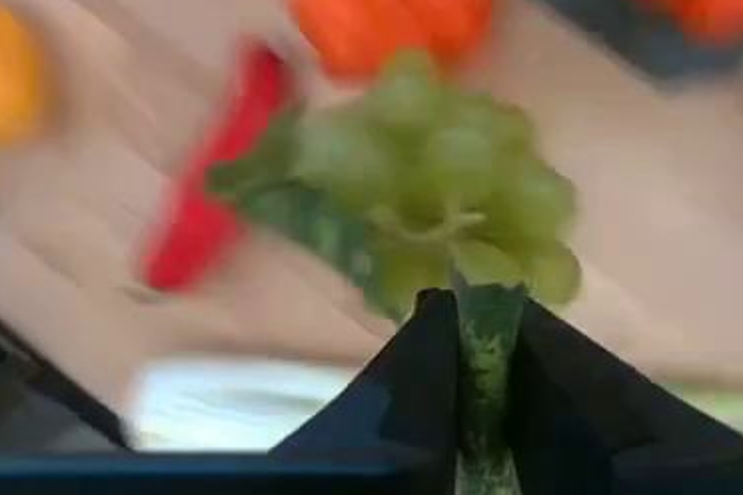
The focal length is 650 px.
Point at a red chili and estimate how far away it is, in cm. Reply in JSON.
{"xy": [198, 232], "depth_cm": 29.2}
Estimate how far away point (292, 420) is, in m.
0.30
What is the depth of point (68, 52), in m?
0.32
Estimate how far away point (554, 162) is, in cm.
27.1
